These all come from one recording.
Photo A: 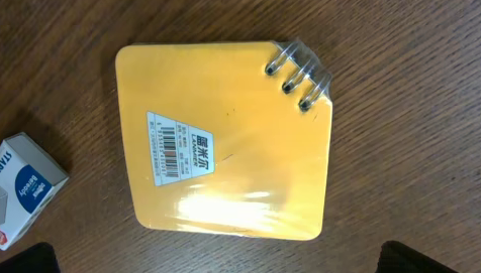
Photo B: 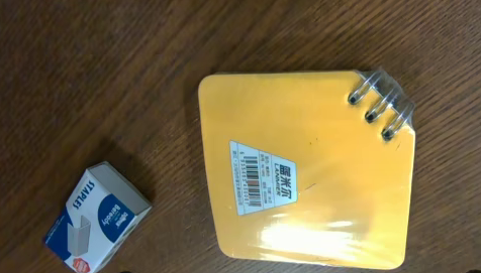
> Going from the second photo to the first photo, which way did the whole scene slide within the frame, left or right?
left
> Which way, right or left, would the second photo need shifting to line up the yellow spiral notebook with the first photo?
left
